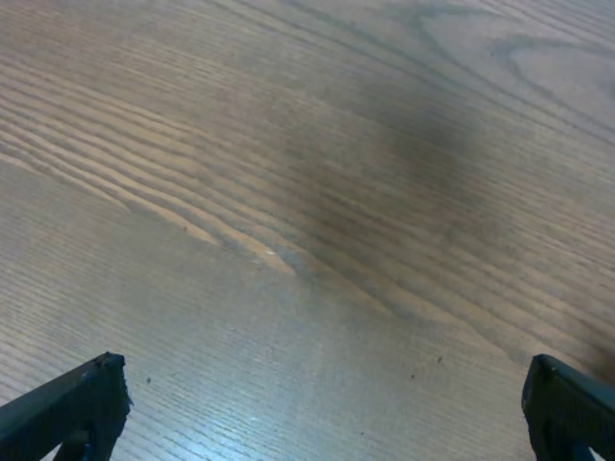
Does the camera see the spot at pixel (x=463, y=124) from a shorter distance than the spot at pixel (x=131, y=396)?
A: Yes
B: No
Answer:
B
The spot at pixel (x=51, y=419) and the spot at pixel (x=12, y=170): how much farther off is the second one?
A: 16 cm
B: 11 cm
C: 25 cm
Answer:
C
camera to the spot at pixel (x=584, y=419) distance pls
A: 3 cm
B: 4 cm
C: 11 cm
D: 7 cm
Answer:
D
The spot at pixel (x=267, y=427) is how far from the camera?
A: 28 cm
B: 60 cm
Answer:
A
From where this photo was taken, how far away is the spot at pixel (x=424, y=256)?
A: 31 cm
B: 67 cm
Answer:
A
Let me check the distance from the spot at pixel (x=131, y=396) to the spot at pixel (x=463, y=124).
A: 18 cm
B: 32 cm
Answer:
B
